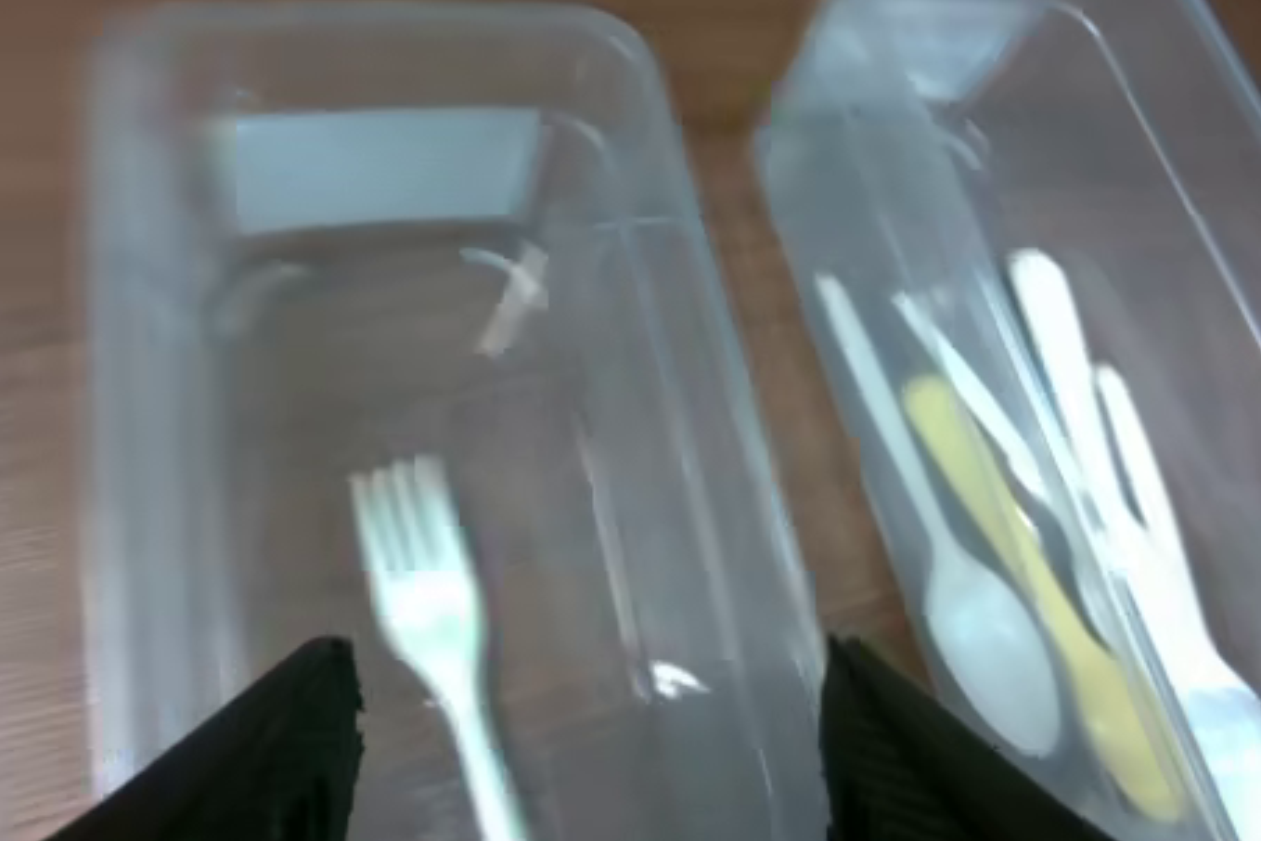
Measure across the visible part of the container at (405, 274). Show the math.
Physical size ≈ 16.3 cm
Opposite edges: (92, 433), (757, 428)
Size in pixels = √((757 - 92)² + (433 - 428)²) = 665 px
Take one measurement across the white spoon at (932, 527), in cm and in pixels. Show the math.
Physical size ≈ 15.9 cm
Opposite edges: (827, 317), (1045, 753)
Size in pixels = √((1045 - 827)² + (753 - 317)²) = 487 px
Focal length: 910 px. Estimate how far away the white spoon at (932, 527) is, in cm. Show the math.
Distance = focal length × physical size / size in pixels = 910 × 15.9 / 487 = 29.7 cm
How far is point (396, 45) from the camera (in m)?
0.222
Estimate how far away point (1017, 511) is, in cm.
31.5
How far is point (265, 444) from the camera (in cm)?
26.9
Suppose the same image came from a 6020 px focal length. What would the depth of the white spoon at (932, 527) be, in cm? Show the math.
Distance = focal length × physical size / size in pixels = 6020 × 15.9 / 487 = 196.5 cm
